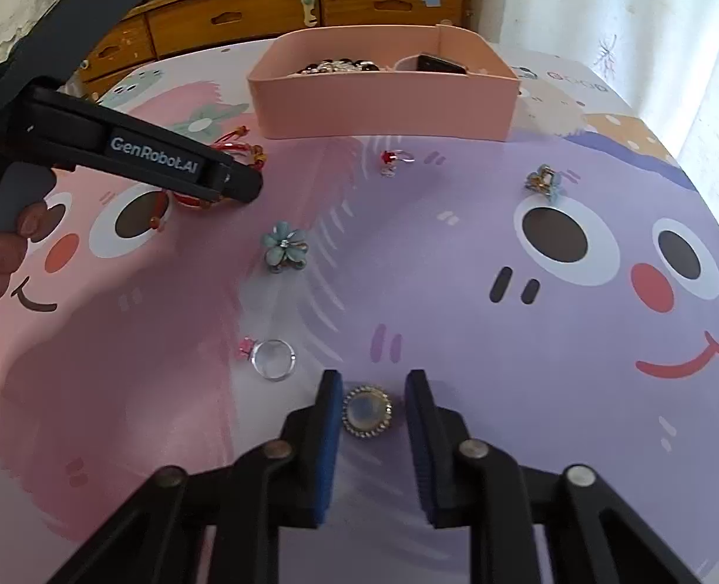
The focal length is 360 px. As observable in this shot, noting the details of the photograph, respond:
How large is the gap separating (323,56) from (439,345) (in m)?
0.281

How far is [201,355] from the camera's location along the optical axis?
0.142 m

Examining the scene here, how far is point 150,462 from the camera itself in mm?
115

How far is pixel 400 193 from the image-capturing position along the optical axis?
192 mm

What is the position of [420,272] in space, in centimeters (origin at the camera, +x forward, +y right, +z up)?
(16.1, 2.7, 0.9)

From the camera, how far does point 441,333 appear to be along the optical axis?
14.4 centimetres

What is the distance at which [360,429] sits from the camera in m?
0.123

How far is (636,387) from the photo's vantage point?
12.2 cm

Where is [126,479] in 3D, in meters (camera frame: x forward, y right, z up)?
(0.110, -0.096, -0.077)

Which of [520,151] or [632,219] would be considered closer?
[632,219]

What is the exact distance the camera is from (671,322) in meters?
0.138

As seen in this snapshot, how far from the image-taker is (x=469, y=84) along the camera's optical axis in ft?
0.615

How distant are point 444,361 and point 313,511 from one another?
87 mm

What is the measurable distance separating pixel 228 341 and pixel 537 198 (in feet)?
0.599

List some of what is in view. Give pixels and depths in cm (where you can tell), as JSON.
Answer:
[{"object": "red-stone ring", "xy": [392, 157]}, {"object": "pink stone", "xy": [271, 358], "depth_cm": 14.0}, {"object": "small flower earring", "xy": [543, 180], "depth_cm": 18.4}, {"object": "blue flower clip", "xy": [285, 247], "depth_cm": 15.7}, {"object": "round pearl brooch", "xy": [368, 410], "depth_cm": 12.6}]

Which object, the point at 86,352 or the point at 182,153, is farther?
the point at 86,352

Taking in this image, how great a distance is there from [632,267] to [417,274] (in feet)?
0.411

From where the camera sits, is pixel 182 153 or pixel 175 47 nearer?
pixel 182 153
